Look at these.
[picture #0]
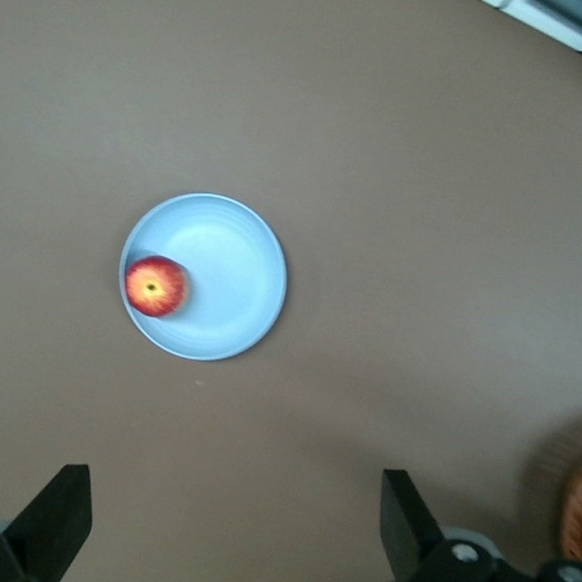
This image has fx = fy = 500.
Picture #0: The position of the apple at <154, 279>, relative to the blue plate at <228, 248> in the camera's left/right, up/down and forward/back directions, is 3.1 inches to the left, 1.6 inches down and 1.9 inches back.
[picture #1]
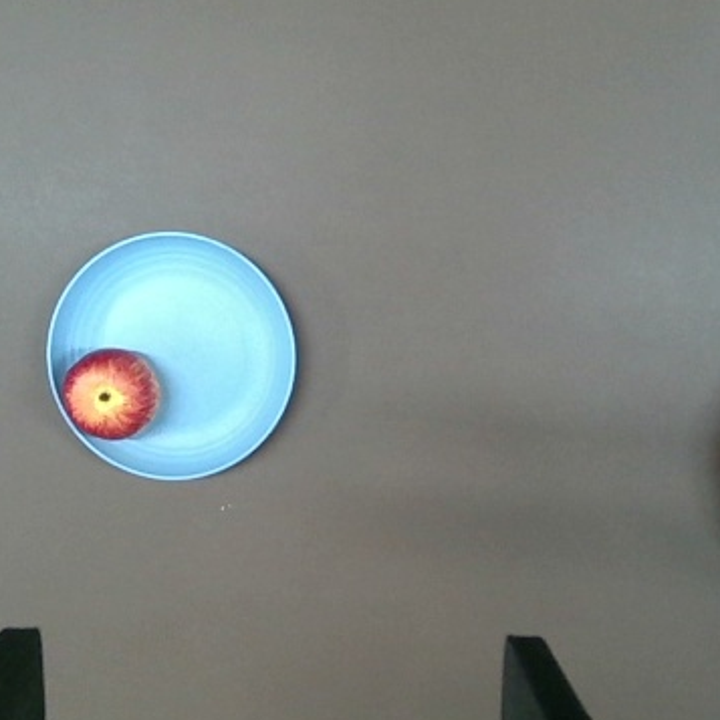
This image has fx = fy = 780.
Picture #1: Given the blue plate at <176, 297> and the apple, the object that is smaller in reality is the apple.
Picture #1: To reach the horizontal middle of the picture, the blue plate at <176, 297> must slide right.
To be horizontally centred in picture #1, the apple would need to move right.
